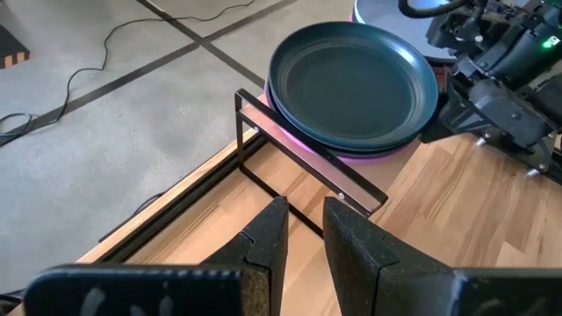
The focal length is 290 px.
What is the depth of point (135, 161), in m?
1.440
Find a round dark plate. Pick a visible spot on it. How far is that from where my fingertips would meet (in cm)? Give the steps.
Where the fingertips would meet: at (309, 210), depth ≈ 11.0 cm
Round dark plate: at (354, 83), depth ≈ 35.2 cm
Ahead = object depth − fingertip depth = 35.2 − 11.0 = 24.2 cm
Right of the fingertips ≈ 7.8 cm
Down from the fingertips ≈ -11.4 cm
Total distance = √(ahead² + right² + down²) = √(24.2² + 7.8² + (-11.4)²) = 27.9 cm
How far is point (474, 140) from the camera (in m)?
0.595
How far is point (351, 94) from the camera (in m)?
0.344
